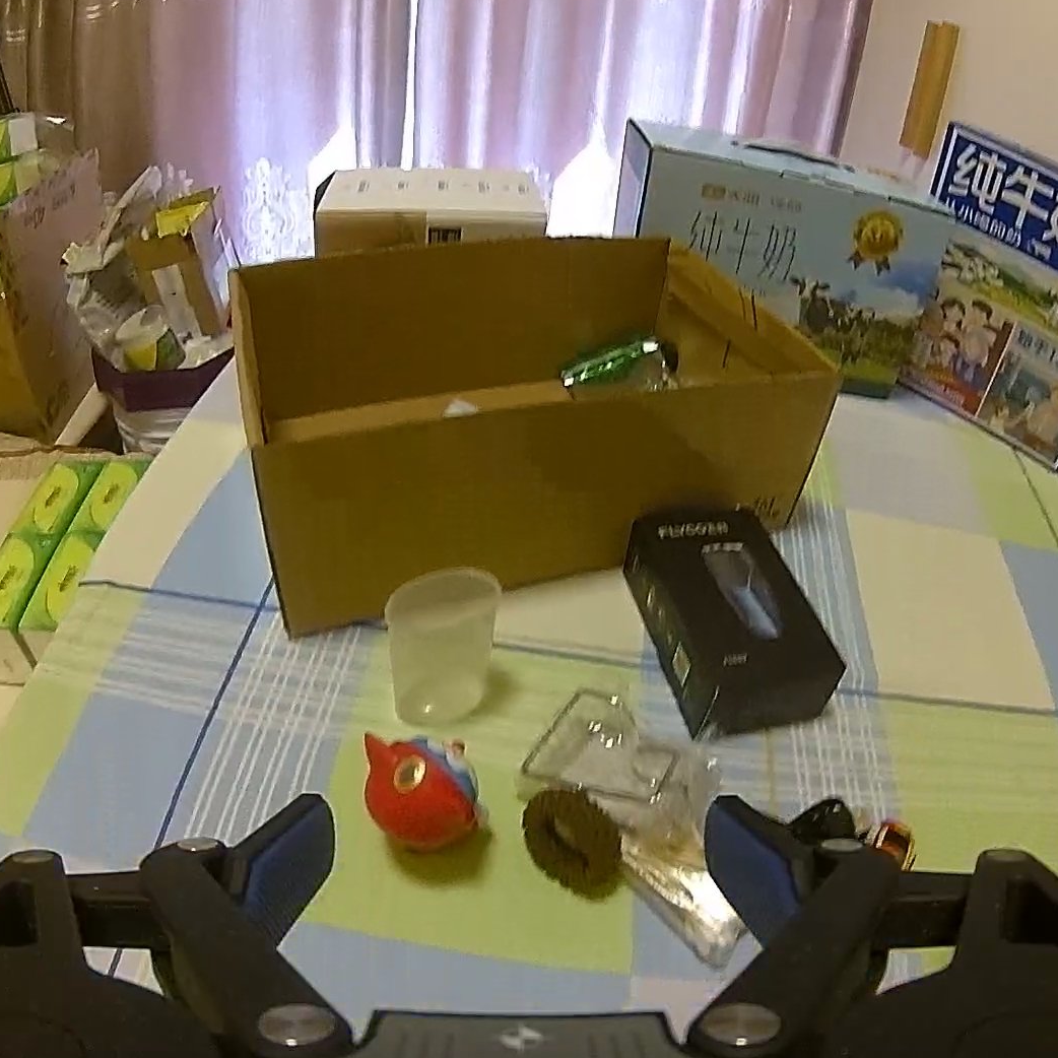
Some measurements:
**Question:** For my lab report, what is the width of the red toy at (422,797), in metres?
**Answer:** I'd say 0.046 m.

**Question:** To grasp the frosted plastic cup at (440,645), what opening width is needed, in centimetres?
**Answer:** 4.9 cm or so.

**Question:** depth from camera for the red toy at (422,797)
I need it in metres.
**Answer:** It's roughly 0.295 m from the lens.

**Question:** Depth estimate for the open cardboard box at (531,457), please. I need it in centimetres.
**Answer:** Around 36.5 cm.

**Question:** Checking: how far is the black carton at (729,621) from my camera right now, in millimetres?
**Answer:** Maybe 375 mm.

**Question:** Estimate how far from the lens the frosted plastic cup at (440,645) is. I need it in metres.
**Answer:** It's roughly 0.349 m from the lens.

